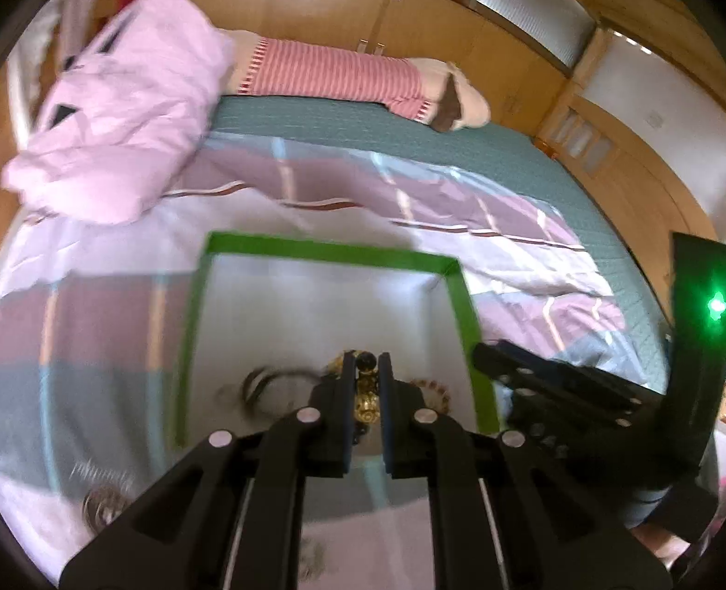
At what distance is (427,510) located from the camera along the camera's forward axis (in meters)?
0.223

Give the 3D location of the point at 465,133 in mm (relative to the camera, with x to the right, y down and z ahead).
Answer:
(349, -549, 814)

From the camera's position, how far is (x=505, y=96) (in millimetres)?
973

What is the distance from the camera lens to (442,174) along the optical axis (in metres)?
0.554

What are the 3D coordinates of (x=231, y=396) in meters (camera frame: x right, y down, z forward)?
(-0.124, 0.096, 0.238)

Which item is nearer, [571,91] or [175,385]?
[175,385]

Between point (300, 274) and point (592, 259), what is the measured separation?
78.4 centimetres

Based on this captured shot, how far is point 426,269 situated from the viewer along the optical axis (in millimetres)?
329

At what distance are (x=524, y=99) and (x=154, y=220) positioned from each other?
154.1 centimetres

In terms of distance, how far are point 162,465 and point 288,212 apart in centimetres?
33.4

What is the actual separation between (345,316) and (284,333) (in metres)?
0.071

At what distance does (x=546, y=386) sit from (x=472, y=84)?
1302 millimetres

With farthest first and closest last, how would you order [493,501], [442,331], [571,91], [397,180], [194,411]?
1. [571,91]
2. [397,180]
3. [442,331]
4. [194,411]
5. [493,501]

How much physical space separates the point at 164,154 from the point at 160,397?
339 millimetres

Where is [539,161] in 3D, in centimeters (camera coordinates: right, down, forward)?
(77.2, -57.8, 97.2)

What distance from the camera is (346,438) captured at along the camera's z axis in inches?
2.77

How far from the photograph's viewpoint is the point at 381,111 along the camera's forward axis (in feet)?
2.328

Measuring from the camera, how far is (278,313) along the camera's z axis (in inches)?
11.72

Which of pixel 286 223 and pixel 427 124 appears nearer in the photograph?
pixel 286 223

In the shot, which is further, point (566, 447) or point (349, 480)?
point (349, 480)

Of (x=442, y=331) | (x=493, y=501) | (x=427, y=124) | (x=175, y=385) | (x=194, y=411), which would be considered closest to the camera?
(x=493, y=501)

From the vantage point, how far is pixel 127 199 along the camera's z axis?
26.3 centimetres

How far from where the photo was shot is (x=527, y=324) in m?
0.389
